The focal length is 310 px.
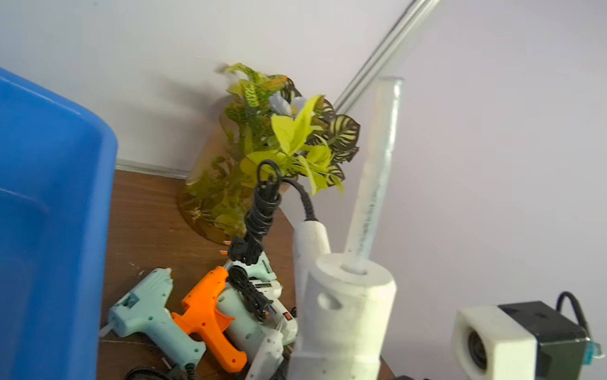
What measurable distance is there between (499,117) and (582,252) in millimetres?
261

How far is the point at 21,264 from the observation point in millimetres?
300

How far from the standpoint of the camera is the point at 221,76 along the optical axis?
1.755 feet

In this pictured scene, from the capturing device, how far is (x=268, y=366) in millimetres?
368

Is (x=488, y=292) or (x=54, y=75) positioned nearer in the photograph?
(x=54, y=75)

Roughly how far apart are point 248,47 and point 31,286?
0.426 meters

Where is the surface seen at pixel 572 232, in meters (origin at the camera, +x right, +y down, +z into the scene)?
(0.455, 0.069, 0.548)

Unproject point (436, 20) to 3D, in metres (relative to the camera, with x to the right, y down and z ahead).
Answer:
(0.278, -0.327, 0.712)

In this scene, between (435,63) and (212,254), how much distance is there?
1.920 ft

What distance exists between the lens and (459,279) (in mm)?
628

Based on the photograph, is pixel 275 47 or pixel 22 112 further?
pixel 275 47

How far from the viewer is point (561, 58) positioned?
0.587 meters

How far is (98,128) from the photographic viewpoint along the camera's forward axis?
0.344 m

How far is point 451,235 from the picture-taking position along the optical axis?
2.122 ft

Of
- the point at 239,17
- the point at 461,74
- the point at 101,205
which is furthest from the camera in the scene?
the point at 461,74

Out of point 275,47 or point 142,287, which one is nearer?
point 142,287

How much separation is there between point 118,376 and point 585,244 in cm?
70.8

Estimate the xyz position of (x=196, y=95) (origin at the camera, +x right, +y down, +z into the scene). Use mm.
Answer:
(-181, -143, 532)

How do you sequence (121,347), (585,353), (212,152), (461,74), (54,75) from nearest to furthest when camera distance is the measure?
(585,353) < (121,347) < (54,75) < (212,152) < (461,74)

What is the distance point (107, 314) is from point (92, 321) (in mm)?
160

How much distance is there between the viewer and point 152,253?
0.424 meters

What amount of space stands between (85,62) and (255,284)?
35.7 cm

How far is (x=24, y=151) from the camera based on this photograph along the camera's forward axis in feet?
1.092
